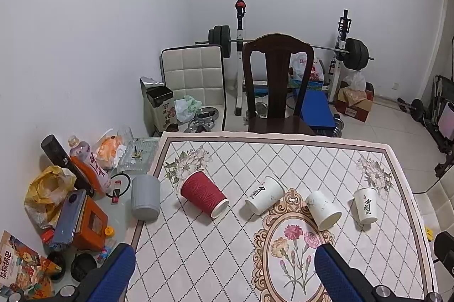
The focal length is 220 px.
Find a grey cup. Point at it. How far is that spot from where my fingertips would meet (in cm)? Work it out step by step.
Where the fingertips would meet: pixel (222, 237), depth ≈ 13.1 cm
Grey cup: pixel (145, 198), depth ≈ 54.4 cm
Forward = object depth - fingertip depth = 54.4 - 13.1 = 41.3 cm
Right of the fingertips ≈ -20.1 cm
Down from the fingertips ≈ 1.0 cm
Total distance = √(forward² + right² + down²) = √(41.3² + (-20.1)² + 1.0²) = 45.9 cm
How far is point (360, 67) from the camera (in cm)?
158.6
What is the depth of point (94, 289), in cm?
7.4
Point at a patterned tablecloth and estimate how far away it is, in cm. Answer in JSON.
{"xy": [215, 281], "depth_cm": 47.5}
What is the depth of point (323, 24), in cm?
162.0
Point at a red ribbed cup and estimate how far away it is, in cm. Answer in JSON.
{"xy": [203, 193], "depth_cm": 54.7}
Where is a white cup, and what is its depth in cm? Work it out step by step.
Location: (264, 195)
Opposite edges: (257, 188), (273, 204)
Size in the image = √((273 - 257)² + (204 - 188)²) = 23 px
Physical size ≈ 5.8 cm
Depth = focal length · physical size / size in the image = 220 · 5.8 / 23 = 55.5 cm
